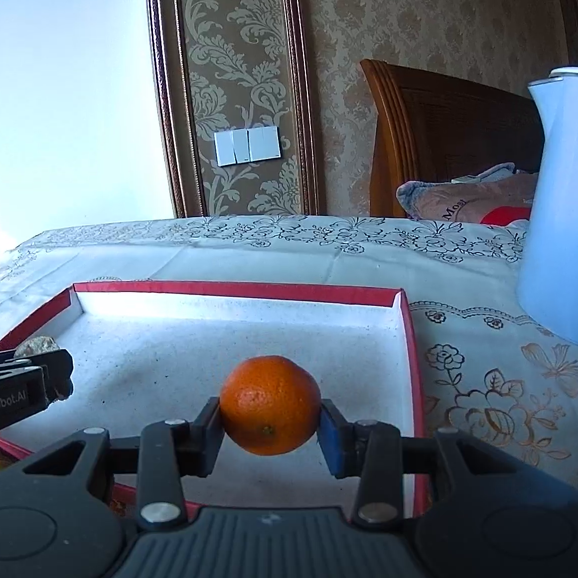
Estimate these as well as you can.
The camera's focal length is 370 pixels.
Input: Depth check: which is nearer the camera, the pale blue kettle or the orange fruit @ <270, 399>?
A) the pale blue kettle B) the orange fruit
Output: B)
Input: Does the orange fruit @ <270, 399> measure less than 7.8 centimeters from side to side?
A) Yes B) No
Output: A)
